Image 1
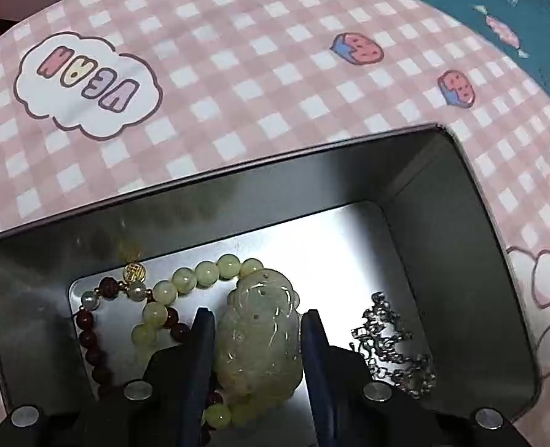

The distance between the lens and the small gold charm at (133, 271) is 5.6 inches.
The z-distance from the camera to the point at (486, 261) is 4.1 inches.
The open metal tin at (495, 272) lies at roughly 4.0 inches from the camera.
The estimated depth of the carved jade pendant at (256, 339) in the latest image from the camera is 4.7 inches.
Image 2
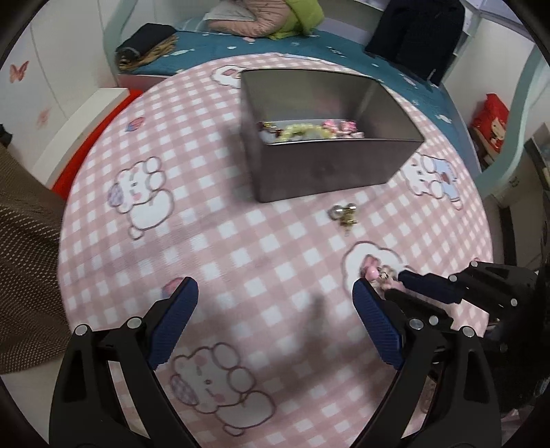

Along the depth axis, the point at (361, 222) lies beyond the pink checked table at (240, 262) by 0.9 inches.
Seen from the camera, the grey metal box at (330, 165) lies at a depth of 5.5 inches.
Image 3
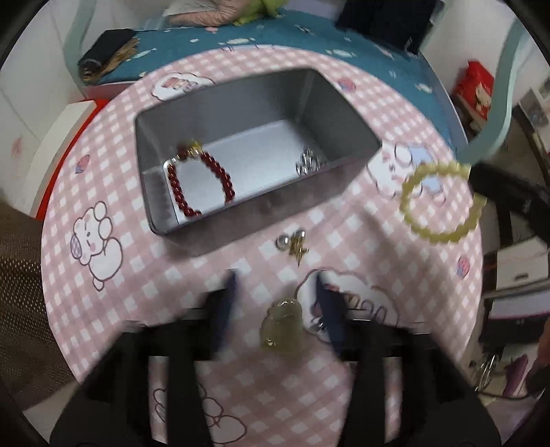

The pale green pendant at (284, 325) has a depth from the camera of 5.4 inches.
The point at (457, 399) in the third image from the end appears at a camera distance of 4.9 inches.
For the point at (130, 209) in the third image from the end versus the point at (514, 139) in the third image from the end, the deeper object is the point at (514, 139) in the third image from the end.
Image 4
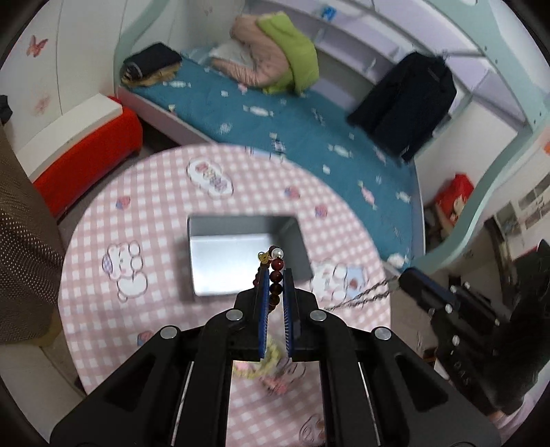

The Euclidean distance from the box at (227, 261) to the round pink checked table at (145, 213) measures 5.6 inches.
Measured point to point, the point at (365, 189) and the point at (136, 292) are 41.0 inches apart.
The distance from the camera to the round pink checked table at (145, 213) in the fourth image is 10.6 inches.
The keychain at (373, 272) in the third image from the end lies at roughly 6.1 inches from the camera.
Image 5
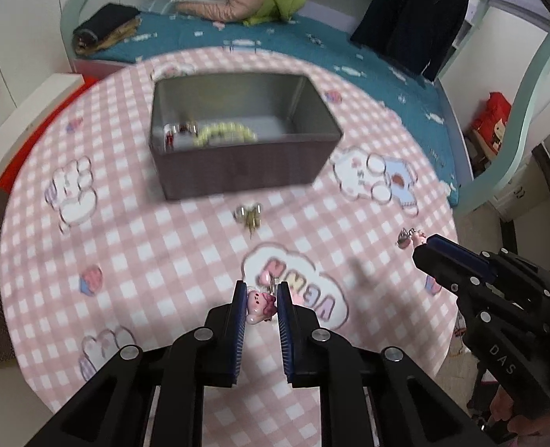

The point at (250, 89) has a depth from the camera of 8.2 inches.
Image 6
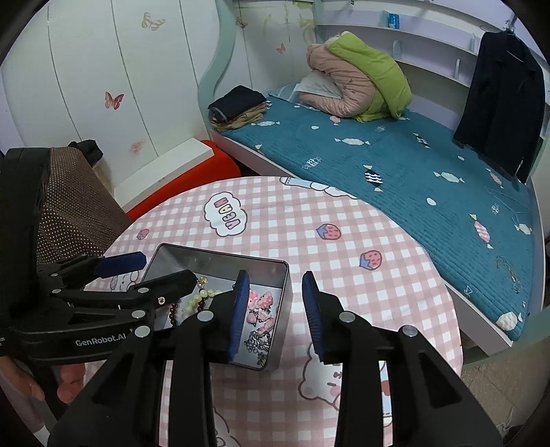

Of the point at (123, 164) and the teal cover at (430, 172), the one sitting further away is the point at (123, 164).
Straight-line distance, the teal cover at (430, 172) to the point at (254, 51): 52.0 inches.
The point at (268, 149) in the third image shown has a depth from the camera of 7.2 inches.
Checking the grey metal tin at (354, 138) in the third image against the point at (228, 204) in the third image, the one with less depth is the point at (228, 204) in the third image.
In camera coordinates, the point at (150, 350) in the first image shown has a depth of 5.3 inches.
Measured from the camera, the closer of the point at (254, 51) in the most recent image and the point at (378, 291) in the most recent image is the point at (378, 291) in the most recent image.
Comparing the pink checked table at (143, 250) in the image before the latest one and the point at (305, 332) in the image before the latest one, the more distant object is the pink checked table at (143, 250) in the image before the latest one.
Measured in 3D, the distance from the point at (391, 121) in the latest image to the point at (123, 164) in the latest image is 65.3 inches.
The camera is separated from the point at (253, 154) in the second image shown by 5.5 inches.
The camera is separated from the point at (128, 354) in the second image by 1.9 inches.
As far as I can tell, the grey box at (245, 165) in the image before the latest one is 6.7 inches from the camera.
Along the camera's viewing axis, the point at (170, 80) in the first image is 7.0 inches out.
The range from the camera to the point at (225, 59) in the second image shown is 10.2 inches.
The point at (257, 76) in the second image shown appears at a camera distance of 5.8 inches.
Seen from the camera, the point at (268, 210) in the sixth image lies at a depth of 12.1 inches.
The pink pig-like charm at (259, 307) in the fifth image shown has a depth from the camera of 4.8 inches.
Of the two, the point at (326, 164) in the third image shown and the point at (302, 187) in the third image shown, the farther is the point at (326, 164) in the third image shown.
